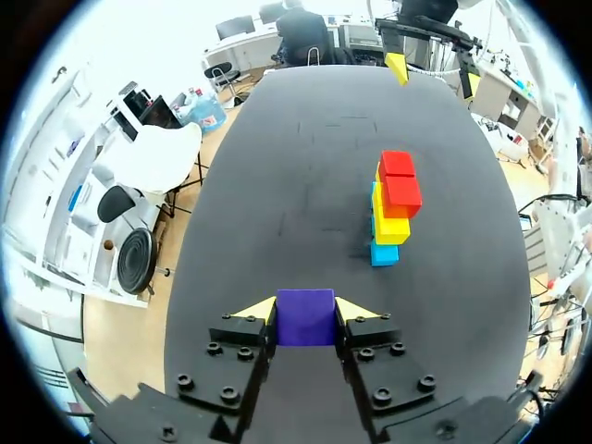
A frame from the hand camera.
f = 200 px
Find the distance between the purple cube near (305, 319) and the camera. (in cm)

9.7 cm

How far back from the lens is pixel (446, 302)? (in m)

0.208 m

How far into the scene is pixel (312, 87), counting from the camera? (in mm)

453 mm

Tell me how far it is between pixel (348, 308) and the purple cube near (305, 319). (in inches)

0.9 in

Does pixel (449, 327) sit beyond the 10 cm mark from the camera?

yes

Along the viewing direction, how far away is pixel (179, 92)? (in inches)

59.6 in

